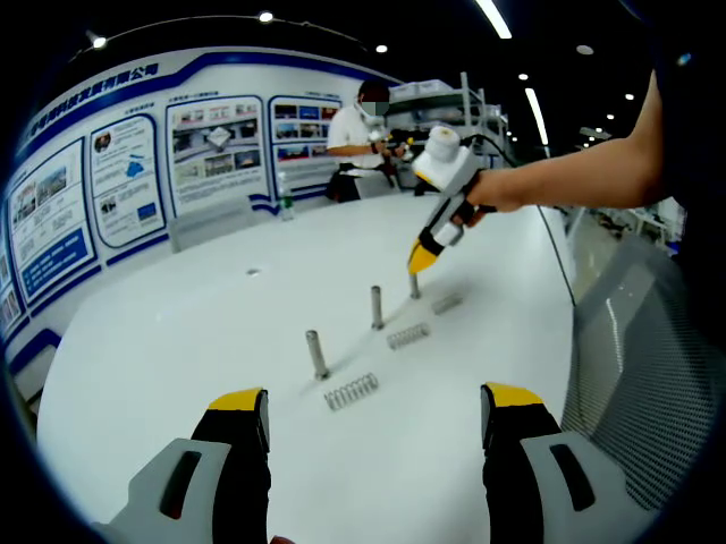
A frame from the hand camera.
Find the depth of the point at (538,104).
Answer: About 2.855 m.
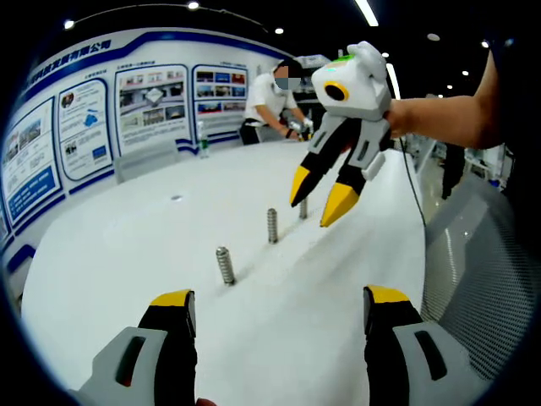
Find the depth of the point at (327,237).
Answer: About 0.293 m.
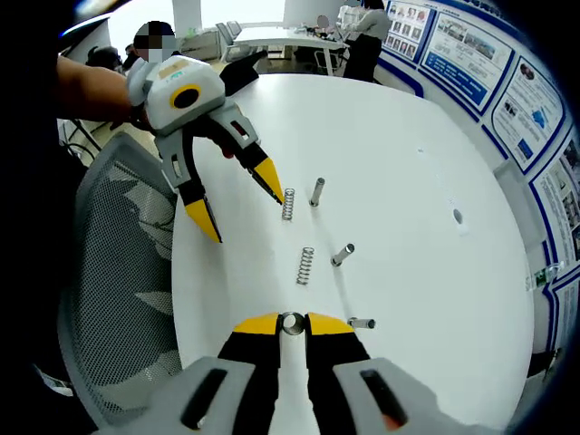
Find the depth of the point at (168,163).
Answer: About 0.152 m.
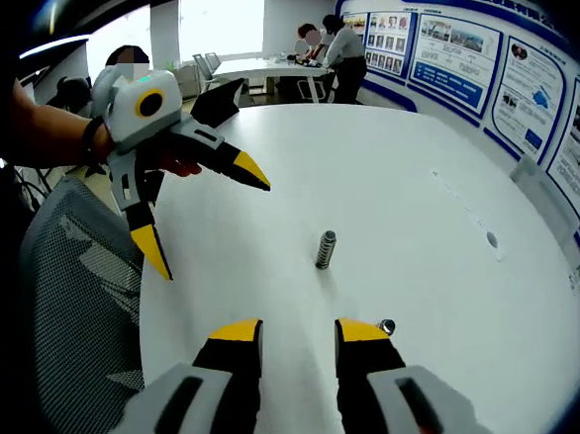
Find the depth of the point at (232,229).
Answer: About 0.277 m.
